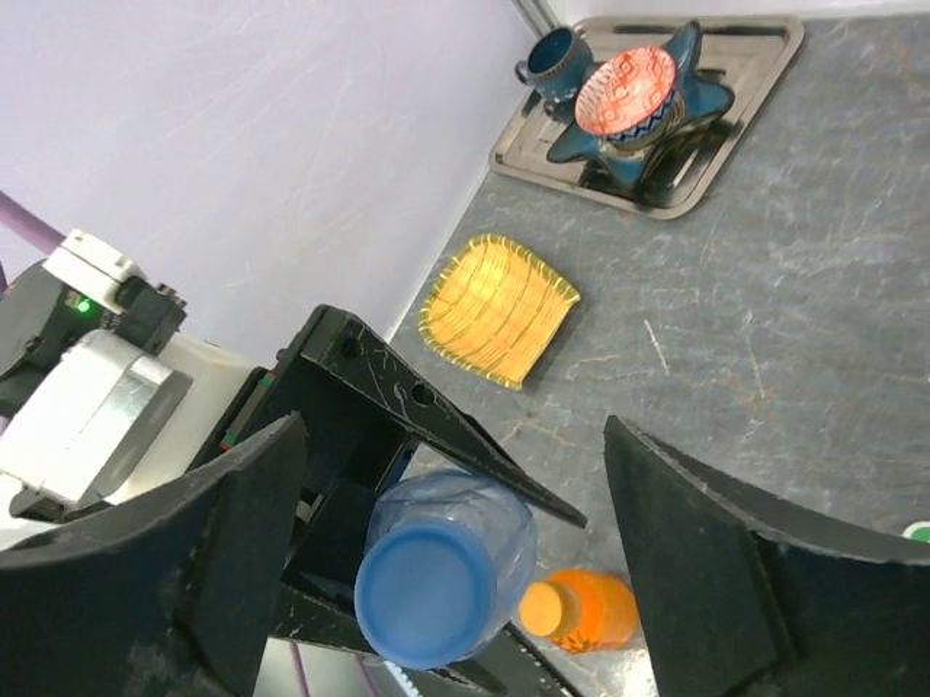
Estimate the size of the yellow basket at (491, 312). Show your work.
Physical size: about 16.2 cm
Edges: (457, 365), (532, 253)
Size in pixels = sqrt((532 - 457)^2 + (365 - 253)^2) = 135 px
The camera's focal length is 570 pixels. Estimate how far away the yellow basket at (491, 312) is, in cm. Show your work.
Distance = focal length * physical size / size in pixels = 570 * 16.2 / 135 = 68.4 cm
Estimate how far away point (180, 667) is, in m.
0.083
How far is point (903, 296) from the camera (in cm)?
45.4
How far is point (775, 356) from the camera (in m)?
0.498
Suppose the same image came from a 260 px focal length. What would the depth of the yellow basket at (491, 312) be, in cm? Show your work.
Distance = focal length * physical size / size in pixels = 260 * 16.2 / 135 = 31.2 cm
